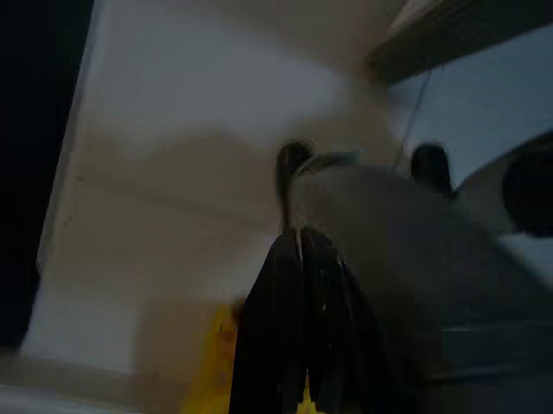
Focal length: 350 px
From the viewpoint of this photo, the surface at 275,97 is 577 millimetres away.
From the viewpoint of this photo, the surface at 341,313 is 72 millimetres away.
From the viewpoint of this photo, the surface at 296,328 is 70 millimetres away.
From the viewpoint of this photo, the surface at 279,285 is 79 millimetres away.
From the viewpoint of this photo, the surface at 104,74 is 545 millimetres away.
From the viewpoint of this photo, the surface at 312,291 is 79 millimetres away.
